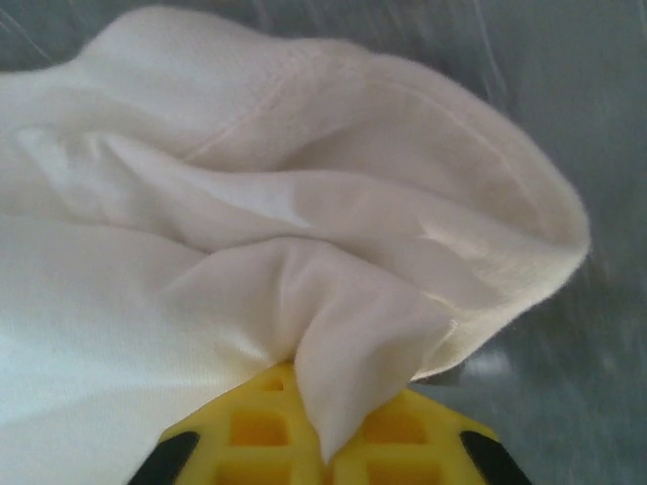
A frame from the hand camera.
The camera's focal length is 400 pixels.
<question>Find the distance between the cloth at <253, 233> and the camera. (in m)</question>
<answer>~0.083 m</answer>
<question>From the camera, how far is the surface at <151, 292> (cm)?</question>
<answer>~8.5 cm</answer>
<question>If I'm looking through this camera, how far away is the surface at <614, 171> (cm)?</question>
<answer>~7.1 cm</answer>
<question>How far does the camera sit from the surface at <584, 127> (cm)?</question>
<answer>~7.0 cm</answer>
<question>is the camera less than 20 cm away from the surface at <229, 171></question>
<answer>Yes</answer>
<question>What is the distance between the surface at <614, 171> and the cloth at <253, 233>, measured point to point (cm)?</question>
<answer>~6.9 cm</answer>
